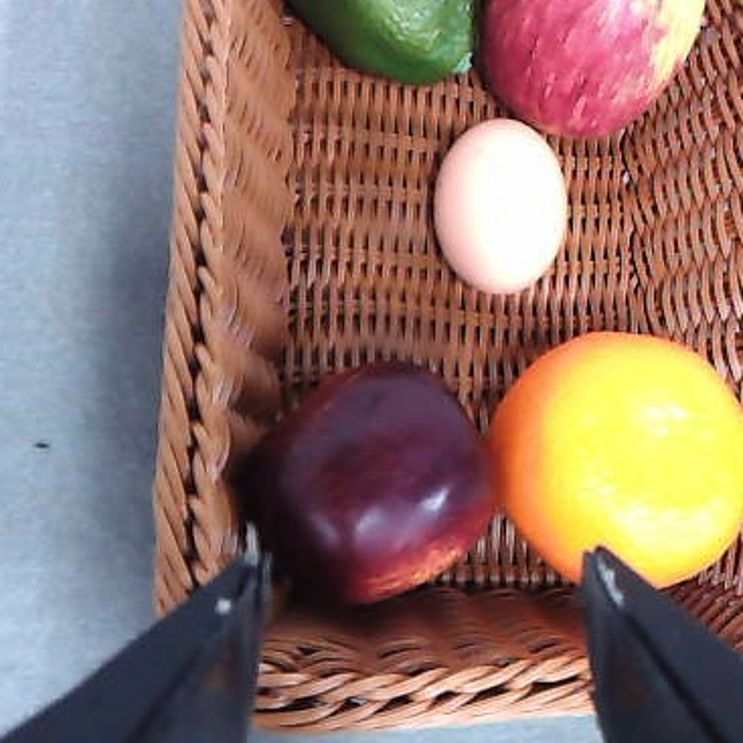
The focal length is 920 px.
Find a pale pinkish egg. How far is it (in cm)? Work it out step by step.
Position in the image: (501, 187)
Opposite edges: (500, 120), (500, 292)
Apparent span = 292 - 120 = 172 px
Actual span ≈ 5.7 cm
Distance from the camera = focal length · actual span / apparent span = 920 · 5.7 / 172 = 30.5 cm
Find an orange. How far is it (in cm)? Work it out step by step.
Position in the image: (622, 440)
Opposite edges: (555, 348), (694, 571)
Apparent span = √((694 - 555)² + (571 - 348)²) = 263 px
Actual span ≈ 7.3 cm
Distance from the camera = focal length · actual span / apparent span = 920 · 7.3 / 263 = 25.5 cm
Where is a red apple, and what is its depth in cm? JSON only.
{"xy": [596, 9], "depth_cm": 28.5}
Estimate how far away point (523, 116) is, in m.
0.33
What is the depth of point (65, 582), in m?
0.27
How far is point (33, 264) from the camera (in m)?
0.29
